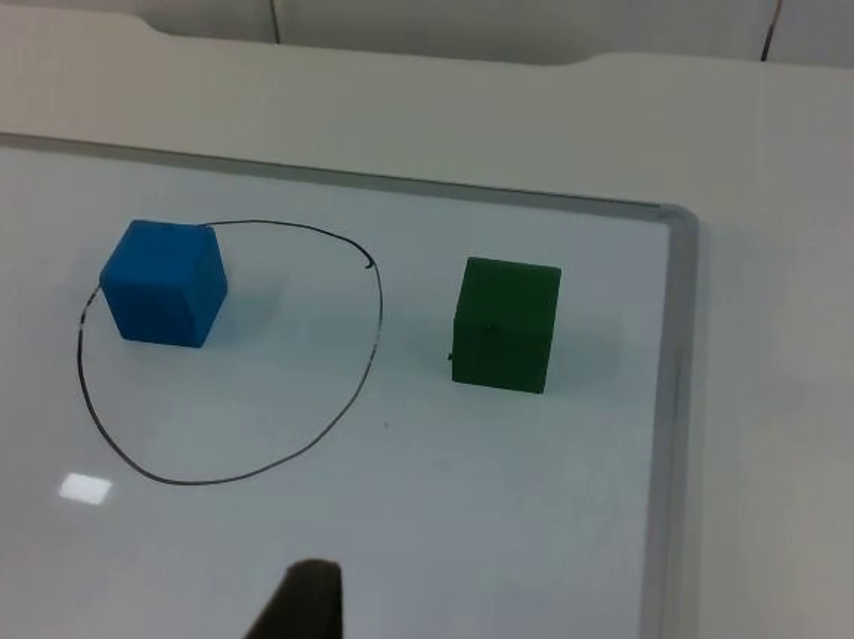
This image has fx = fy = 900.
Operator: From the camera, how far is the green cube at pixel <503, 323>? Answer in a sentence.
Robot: The green cube at pixel <503, 323> has a depth from the camera of 0.445 m.
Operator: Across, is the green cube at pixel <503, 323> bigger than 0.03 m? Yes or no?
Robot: Yes
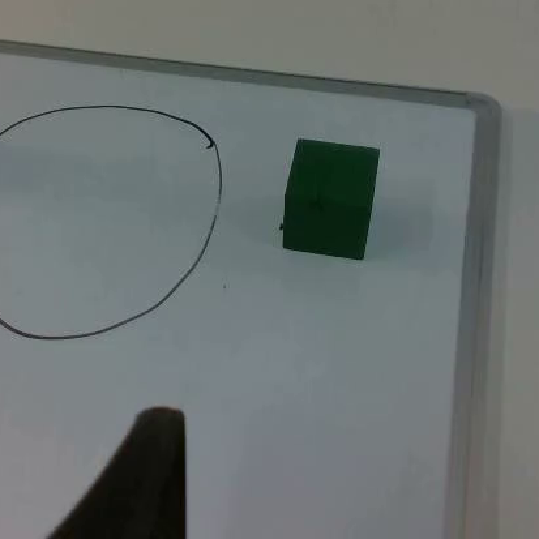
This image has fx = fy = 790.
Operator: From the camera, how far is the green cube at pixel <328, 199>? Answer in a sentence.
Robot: The green cube at pixel <328, 199> has a depth from the camera of 0.445 m.
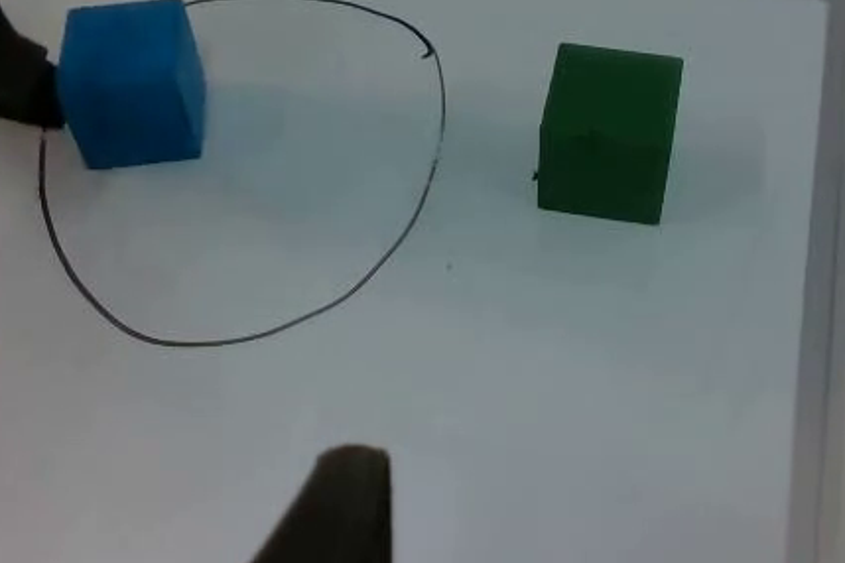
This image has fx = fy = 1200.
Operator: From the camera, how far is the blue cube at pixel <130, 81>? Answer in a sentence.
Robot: The blue cube at pixel <130, 81> has a depth from the camera of 0.476 m.
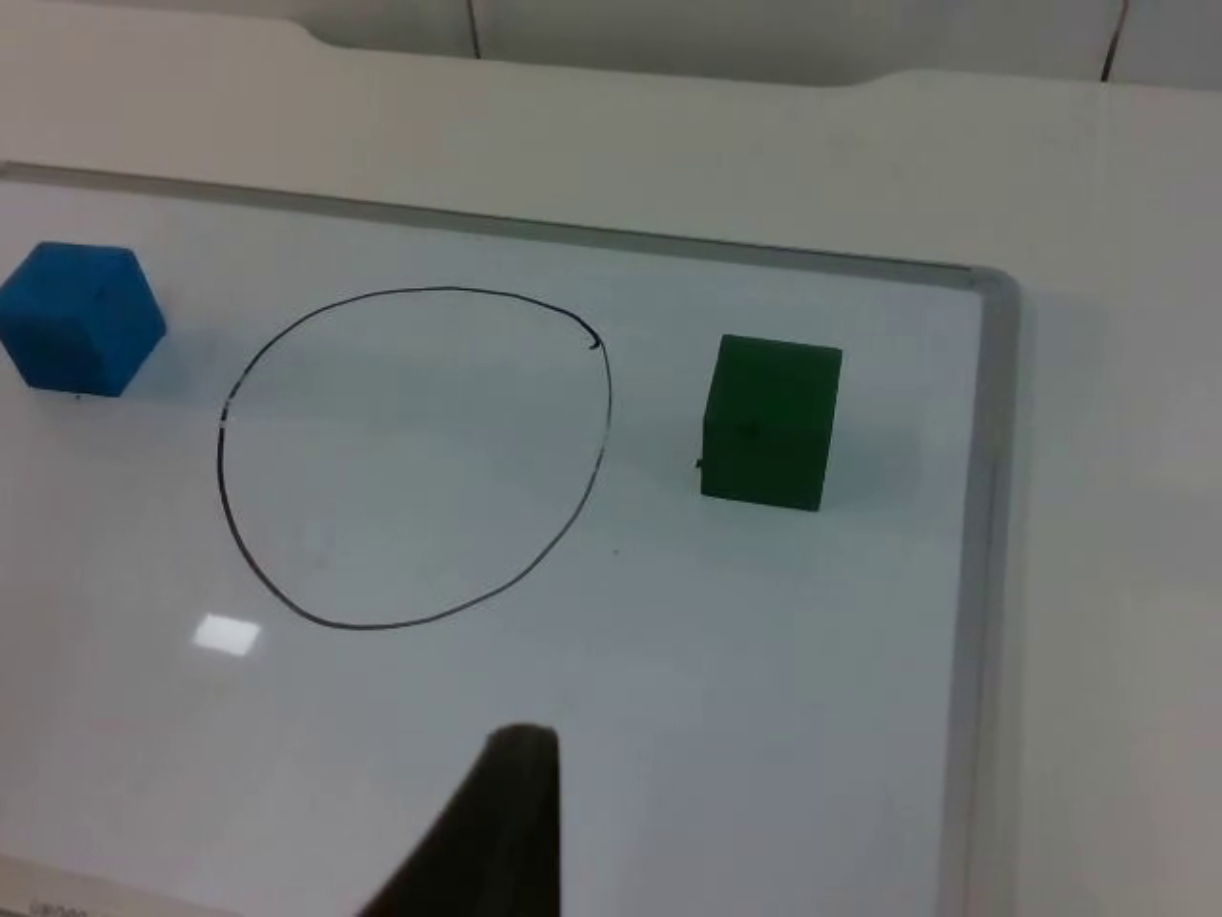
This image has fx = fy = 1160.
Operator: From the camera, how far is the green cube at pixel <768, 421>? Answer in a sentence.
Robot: The green cube at pixel <768, 421> has a depth from the camera of 0.445 m.
